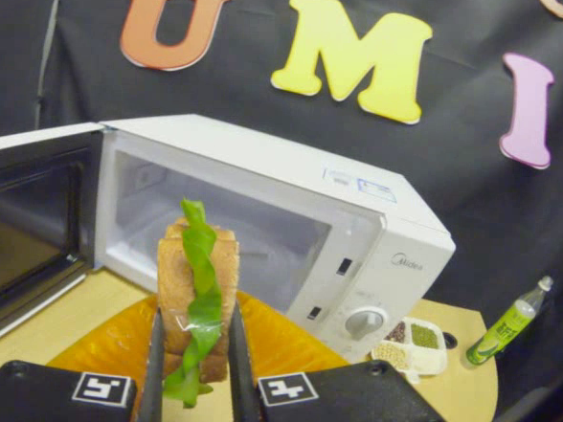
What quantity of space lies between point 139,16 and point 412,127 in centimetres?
76.3

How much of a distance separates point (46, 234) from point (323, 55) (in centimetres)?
66.3

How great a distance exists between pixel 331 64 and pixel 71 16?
2.640 ft

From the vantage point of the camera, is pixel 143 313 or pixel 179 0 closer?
pixel 143 313

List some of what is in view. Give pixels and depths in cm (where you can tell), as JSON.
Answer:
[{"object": "sandwich", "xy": [197, 283], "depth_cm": 11.5}, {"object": "green bottle", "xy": [509, 323]}]

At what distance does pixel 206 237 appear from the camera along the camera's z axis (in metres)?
0.121

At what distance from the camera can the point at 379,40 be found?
1.884 feet

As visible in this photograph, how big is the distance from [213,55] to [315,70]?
250 mm

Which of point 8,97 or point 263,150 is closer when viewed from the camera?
point 263,150

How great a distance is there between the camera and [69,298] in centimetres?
33.9

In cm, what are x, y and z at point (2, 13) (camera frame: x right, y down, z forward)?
(-82.3, -71.0, 45.3)

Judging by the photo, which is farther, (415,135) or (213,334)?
(415,135)

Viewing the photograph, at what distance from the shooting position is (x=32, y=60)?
2.154 feet

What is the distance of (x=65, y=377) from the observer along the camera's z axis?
5.5 centimetres

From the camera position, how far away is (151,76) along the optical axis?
0.670 metres

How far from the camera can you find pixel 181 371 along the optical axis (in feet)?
0.336

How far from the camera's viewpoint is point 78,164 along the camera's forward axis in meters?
0.287

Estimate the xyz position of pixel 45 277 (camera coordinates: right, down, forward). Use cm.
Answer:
(-29.8, 11.3, 30.9)
